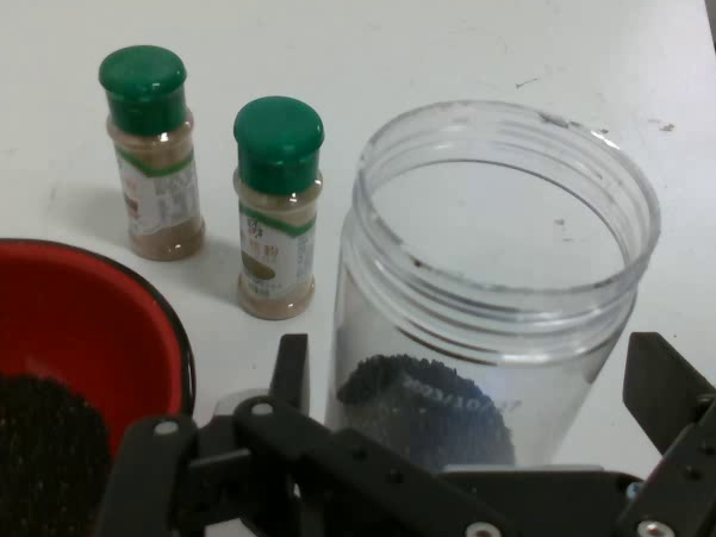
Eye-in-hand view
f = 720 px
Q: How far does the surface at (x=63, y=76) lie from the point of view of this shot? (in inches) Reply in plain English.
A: Close to 19.0 inches.
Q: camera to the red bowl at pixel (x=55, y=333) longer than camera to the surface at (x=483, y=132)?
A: Yep
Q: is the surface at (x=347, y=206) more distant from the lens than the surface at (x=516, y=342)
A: Yep
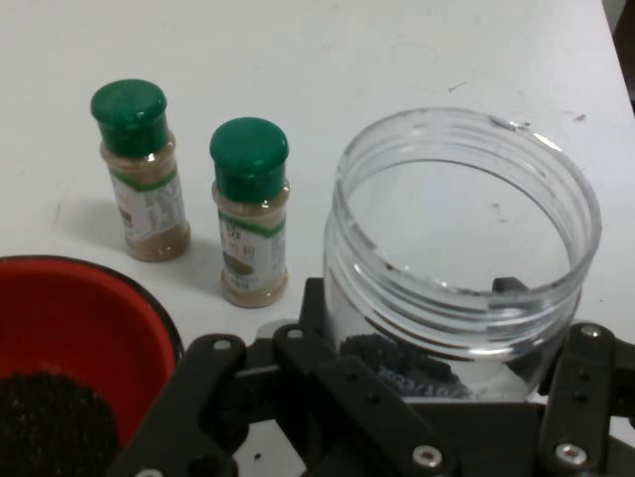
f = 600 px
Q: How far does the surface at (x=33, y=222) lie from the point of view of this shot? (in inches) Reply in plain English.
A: Close to 15.0 inches.
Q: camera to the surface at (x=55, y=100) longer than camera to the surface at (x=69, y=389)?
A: Yep
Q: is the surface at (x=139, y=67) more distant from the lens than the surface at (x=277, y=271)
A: Yep
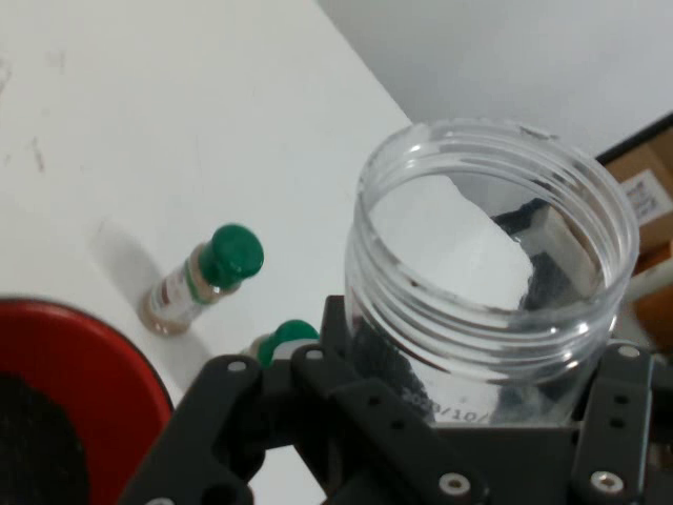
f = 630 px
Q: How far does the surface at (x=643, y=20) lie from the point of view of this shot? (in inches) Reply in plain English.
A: Close to 35.6 inches.
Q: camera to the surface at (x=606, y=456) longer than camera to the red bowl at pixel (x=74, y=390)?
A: Nope
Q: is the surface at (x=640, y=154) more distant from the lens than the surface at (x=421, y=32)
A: Yep
